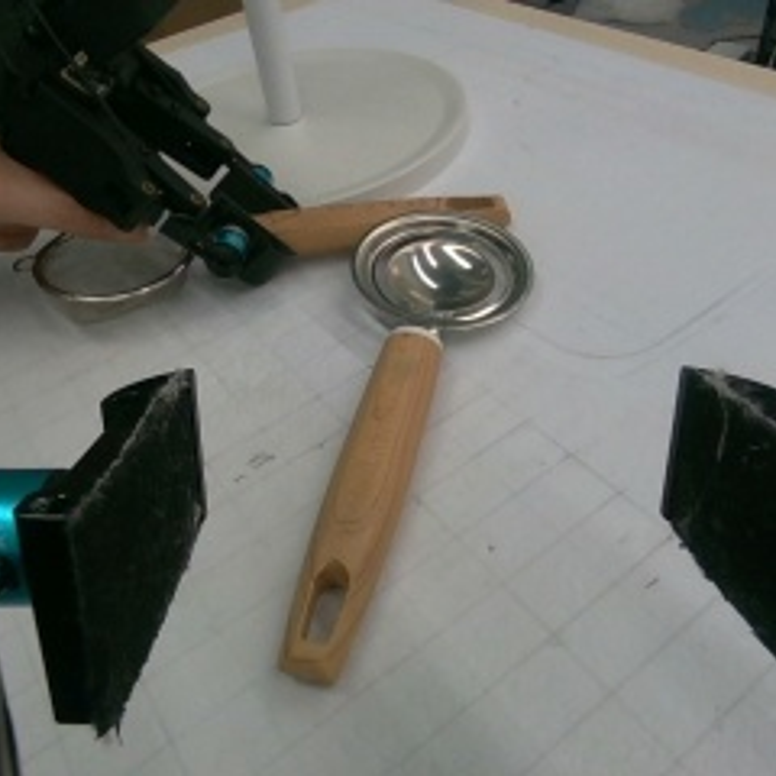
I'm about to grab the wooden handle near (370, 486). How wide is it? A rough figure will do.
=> 0.02 meters
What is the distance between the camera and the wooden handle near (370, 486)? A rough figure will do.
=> 0.20 meters
